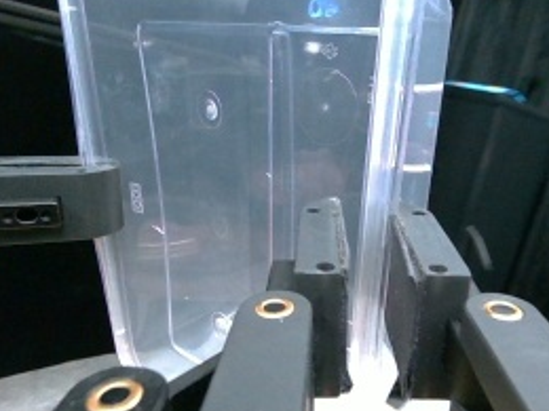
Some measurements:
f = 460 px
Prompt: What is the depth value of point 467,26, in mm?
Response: In this image, the depth of point 467,26 is roughly 2150 mm.

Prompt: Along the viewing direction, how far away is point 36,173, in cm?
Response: In camera coordinates, point 36,173 has a depth of 15.7 cm.

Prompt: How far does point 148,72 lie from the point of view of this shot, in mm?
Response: The z-distance from the camera to point 148,72 is 171 mm.

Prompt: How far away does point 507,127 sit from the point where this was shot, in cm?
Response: Looking through the camera, point 507,127 is about 144.7 cm away.

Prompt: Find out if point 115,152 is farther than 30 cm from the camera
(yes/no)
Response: no

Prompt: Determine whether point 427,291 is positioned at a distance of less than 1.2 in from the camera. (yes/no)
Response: no

